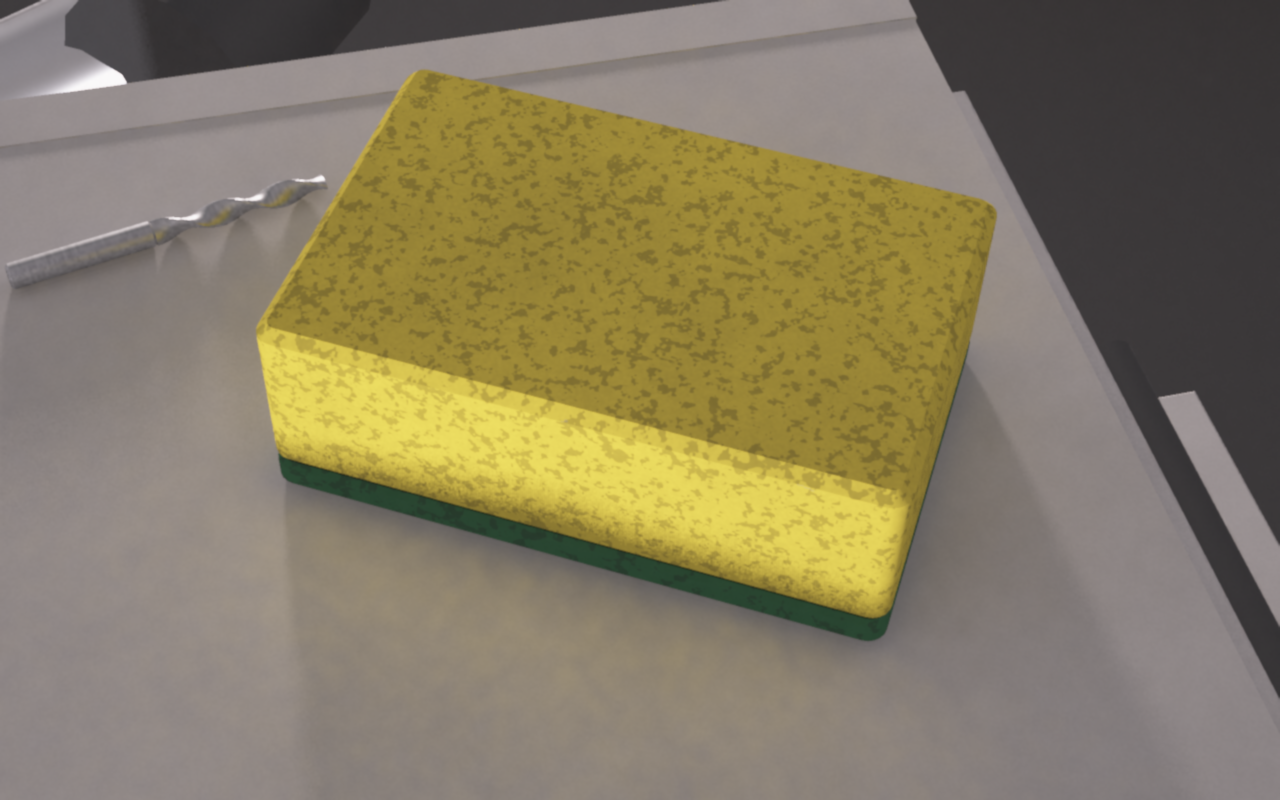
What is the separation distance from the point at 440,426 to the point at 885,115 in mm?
143

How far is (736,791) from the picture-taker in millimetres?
330

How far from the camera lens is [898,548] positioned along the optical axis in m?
0.329

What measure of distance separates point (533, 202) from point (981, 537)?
0.324ft

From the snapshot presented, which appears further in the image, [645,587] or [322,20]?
[322,20]

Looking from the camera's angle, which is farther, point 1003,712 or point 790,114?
point 790,114

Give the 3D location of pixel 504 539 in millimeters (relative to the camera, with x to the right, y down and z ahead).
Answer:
(-24, 24, 359)

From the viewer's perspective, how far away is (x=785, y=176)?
365 mm

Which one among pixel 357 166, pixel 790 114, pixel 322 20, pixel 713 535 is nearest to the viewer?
pixel 713 535

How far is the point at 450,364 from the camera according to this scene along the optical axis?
1.096ft

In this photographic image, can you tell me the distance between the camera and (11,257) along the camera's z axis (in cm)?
40.3

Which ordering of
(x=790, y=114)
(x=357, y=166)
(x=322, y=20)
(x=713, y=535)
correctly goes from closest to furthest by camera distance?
(x=713, y=535), (x=357, y=166), (x=790, y=114), (x=322, y=20)

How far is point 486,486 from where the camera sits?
34.9 cm

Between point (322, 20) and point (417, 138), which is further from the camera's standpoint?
point (322, 20)

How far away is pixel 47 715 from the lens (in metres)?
0.336

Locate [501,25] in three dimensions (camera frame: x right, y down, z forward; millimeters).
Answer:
(-159, -429, 2354)

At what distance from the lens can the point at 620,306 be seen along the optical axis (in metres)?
0.343

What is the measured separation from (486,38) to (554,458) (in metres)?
0.143

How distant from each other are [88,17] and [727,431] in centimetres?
30.8

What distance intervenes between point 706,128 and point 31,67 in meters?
0.238

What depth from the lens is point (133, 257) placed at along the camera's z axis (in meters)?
0.403

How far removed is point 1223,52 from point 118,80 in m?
1.979

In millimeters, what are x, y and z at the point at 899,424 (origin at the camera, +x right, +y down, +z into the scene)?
(41, 4, 328)
